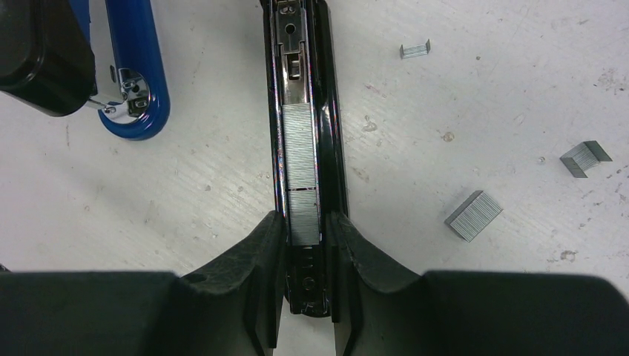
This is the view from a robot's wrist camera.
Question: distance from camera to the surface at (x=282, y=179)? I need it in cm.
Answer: 13.1 centimeters

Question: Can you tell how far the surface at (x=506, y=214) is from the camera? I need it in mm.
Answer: 151 millimeters

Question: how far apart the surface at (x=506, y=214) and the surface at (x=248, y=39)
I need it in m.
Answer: 0.152 meters

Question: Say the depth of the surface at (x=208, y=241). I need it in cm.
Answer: 16.9 centimeters

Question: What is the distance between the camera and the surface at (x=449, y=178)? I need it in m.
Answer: 0.153 meters

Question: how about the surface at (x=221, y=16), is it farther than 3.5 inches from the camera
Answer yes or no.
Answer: yes

